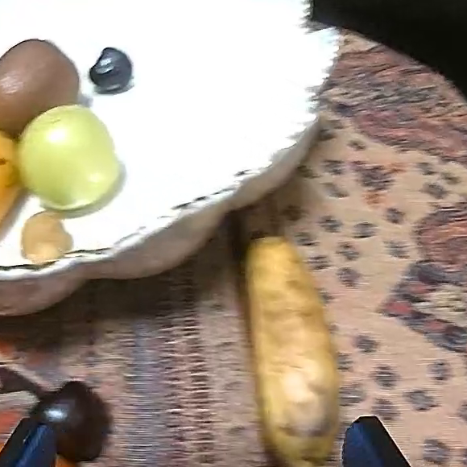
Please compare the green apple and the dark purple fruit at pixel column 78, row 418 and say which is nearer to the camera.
the dark purple fruit
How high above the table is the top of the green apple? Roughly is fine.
0.05 m
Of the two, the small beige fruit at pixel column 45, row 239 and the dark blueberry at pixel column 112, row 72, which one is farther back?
the dark blueberry
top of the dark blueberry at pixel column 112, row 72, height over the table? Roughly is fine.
0.03 m
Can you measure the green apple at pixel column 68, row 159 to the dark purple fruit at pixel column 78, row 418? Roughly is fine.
0.11 m
